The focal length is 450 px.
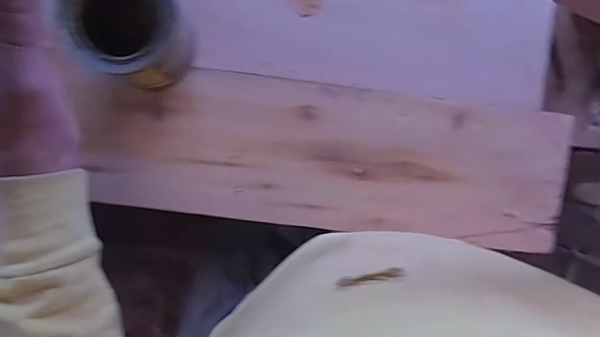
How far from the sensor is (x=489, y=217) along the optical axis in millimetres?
451

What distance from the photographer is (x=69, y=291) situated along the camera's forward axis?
0.270 meters

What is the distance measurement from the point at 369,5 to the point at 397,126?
118mm

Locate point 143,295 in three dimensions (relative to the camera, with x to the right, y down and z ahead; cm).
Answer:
(-42.1, 34.1, 117.9)

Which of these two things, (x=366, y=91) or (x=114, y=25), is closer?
(x=114, y=25)

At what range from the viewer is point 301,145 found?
1.424 ft

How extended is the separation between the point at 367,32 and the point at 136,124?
9.25 inches

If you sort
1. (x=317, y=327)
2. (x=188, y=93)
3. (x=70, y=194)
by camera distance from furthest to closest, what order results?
(x=188, y=93) → (x=70, y=194) → (x=317, y=327)

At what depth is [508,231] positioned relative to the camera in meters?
0.454

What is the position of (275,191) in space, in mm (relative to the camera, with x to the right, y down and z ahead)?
(-24, 22, 432)

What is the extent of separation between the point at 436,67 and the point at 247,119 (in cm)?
18.8

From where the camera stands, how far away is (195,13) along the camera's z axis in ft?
1.358

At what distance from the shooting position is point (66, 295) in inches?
10.58

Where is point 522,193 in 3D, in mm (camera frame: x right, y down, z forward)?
(214, 24, 454)

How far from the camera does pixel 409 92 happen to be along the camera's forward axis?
1.438 feet

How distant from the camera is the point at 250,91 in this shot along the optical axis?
42.9cm

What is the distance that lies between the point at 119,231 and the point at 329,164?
838 millimetres

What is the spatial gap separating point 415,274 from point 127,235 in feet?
3.270

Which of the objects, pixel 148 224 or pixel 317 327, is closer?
pixel 317 327

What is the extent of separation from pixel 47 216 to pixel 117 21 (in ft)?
0.625

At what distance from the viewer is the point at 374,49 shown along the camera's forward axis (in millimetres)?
434

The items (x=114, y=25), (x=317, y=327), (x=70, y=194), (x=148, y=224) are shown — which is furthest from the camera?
(x=148, y=224)

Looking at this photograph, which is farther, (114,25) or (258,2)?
(258,2)
